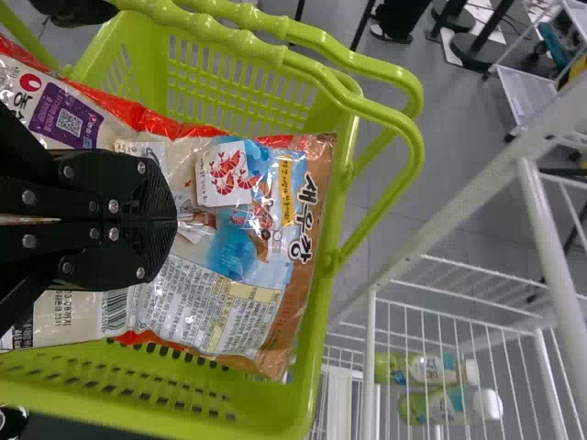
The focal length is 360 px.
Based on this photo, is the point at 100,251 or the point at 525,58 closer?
the point at 100,251

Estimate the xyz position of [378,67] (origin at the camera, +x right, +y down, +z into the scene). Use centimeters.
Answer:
(4.3, -8.1, 19.2)

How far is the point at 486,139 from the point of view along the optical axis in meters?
1.86

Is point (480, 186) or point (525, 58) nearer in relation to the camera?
point (480, 186)

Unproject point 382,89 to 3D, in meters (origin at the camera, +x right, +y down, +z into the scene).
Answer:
(0.442, -0.669, 1.869)

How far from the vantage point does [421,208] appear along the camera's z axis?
60.40 inches

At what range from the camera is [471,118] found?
6.286ft

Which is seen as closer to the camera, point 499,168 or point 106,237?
point 106,237

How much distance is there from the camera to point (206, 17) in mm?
165

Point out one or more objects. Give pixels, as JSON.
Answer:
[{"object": "basket", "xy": [316, 367]}]

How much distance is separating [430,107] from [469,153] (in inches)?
12.57

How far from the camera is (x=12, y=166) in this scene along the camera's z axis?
0.319ft

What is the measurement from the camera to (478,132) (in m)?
1.87

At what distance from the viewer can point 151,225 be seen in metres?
0.15

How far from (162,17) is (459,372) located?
0.65 meters

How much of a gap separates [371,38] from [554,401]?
206.8 centimetres

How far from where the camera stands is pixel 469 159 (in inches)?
69.08

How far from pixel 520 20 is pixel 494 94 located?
101.8 centimetres
